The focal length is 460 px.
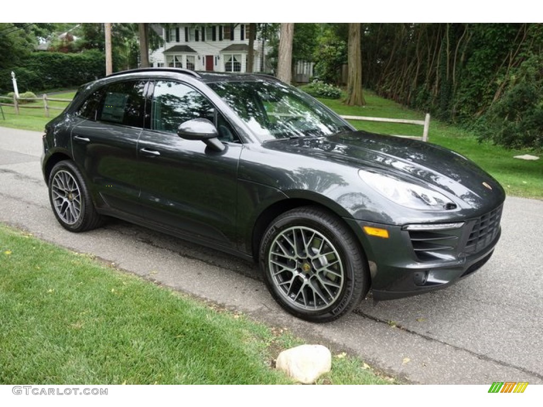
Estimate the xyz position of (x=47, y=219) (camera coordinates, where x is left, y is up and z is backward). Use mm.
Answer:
(2667, -193, -5477)

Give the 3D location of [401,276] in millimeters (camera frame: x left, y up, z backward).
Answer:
(-810, -457, -2857)

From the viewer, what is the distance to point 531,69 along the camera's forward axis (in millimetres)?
9695

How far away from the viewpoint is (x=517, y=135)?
29.6 ft

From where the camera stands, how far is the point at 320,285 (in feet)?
10.5

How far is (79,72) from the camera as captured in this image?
42.2 meters

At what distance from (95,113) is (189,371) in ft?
10.3

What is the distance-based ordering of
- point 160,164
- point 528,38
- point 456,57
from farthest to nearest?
point 456,57 → point 528,38 → point 160,164

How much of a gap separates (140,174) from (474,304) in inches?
117

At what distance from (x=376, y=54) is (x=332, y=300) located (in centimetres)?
2911

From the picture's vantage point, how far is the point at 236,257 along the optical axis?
4.44 m

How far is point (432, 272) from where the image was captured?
2.88m

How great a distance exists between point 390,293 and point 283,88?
2.39m

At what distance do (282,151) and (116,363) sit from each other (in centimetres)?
177

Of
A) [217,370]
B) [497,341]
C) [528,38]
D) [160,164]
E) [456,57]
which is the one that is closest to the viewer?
[217,370]

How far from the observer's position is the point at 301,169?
3.17 m

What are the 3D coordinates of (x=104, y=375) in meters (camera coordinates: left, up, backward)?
(0.91, -0.94, -2.51)

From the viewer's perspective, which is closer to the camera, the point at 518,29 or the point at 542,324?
the point at 542,324

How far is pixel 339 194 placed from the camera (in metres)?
2.97

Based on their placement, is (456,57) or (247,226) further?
(456,57)

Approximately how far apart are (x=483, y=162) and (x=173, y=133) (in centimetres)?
906

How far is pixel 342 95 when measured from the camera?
28.3 metres

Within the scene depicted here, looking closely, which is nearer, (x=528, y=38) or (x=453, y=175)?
(x=453, y=175)
